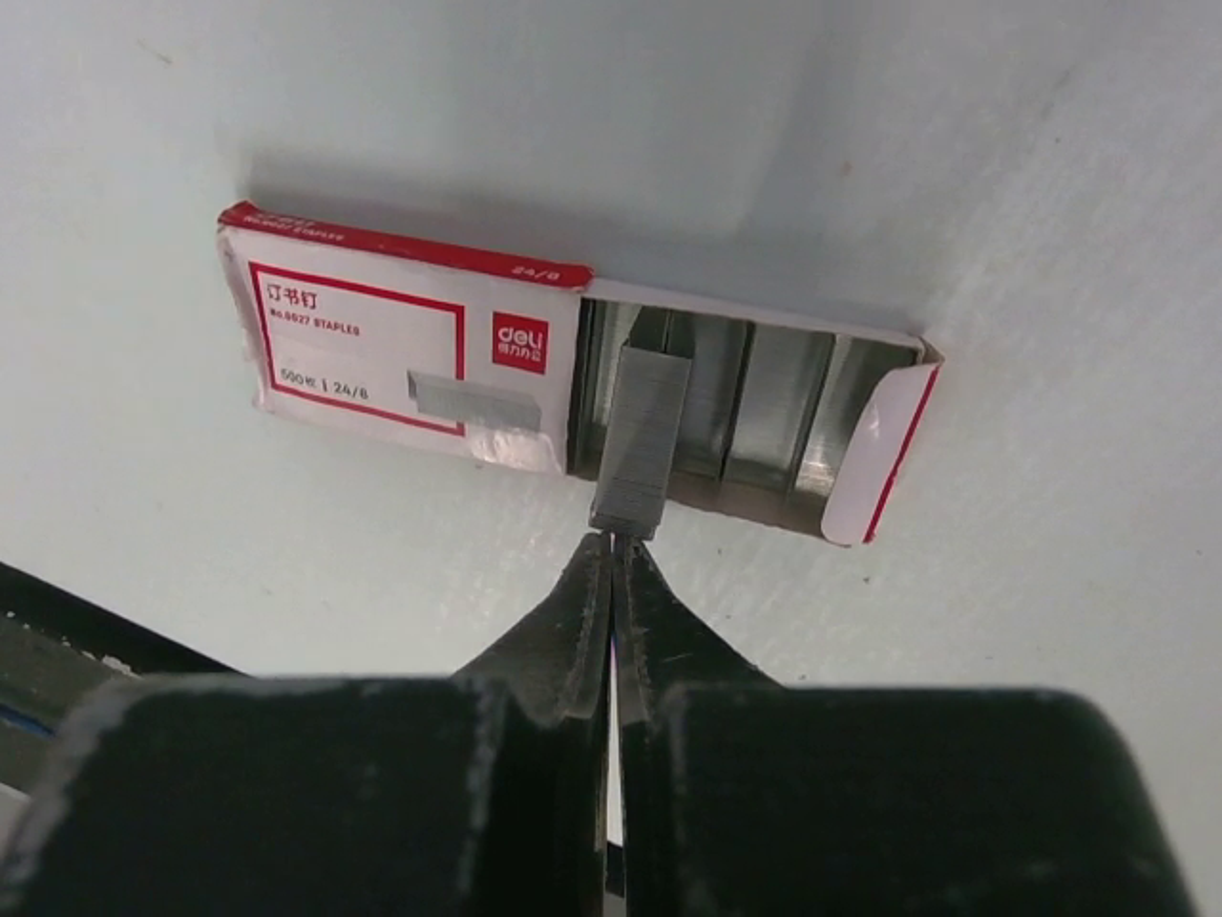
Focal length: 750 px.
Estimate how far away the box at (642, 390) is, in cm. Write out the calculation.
Physical size ≈ 12.3 cm
Endpoints: (237, 303), (907, 447)
Apparent size = √((907 - 237)² + (447 - 303)²) = 685 px
Depth = focal length × physical size / apparent size = 750 × 12.3 / 685 = 13.5 cm
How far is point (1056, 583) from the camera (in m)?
0.142
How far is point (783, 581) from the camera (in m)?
0.157
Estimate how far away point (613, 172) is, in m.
0.120
